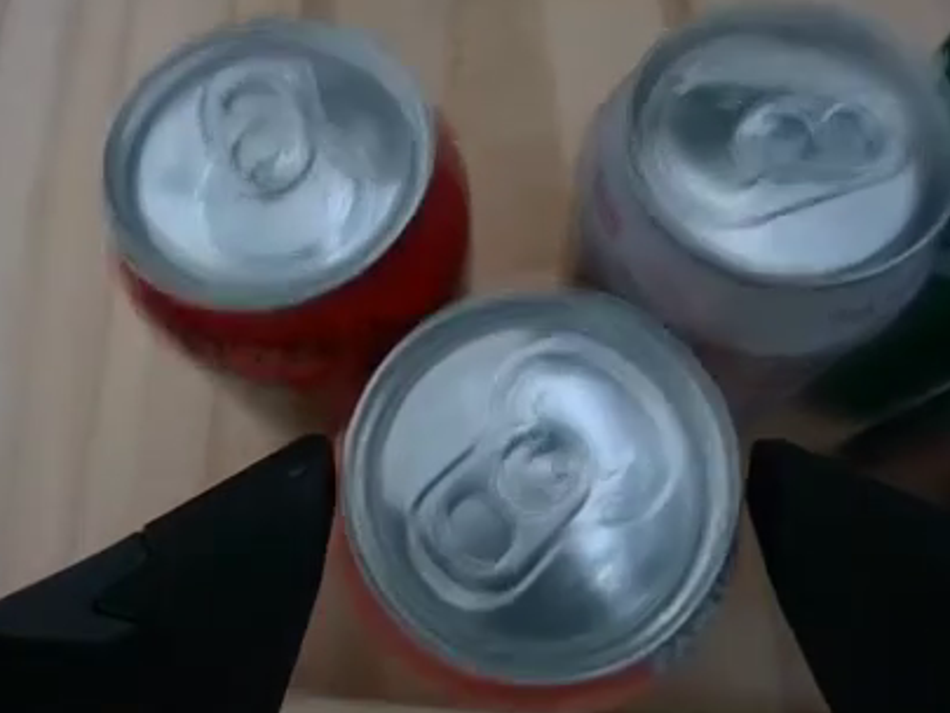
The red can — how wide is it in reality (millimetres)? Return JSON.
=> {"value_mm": 56}
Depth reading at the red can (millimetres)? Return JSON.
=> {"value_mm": 105}
